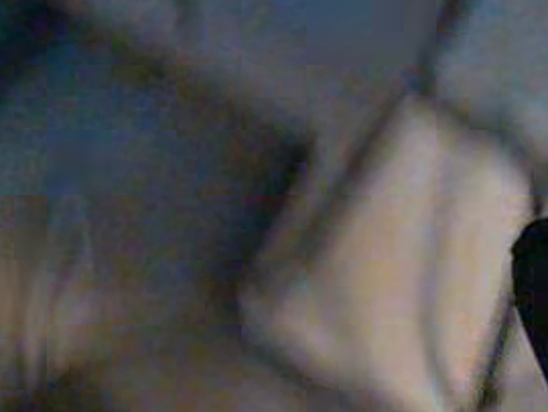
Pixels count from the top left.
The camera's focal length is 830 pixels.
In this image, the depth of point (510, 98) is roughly 87.8 cm.
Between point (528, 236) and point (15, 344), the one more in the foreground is point (528, 236).
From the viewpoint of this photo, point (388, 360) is 80.1 cm away.
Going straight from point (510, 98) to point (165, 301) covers 41.1 cm.
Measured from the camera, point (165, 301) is 80.5 cm away.
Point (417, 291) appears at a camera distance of 82.5 cm.
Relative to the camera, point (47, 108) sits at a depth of 82.4 cm.
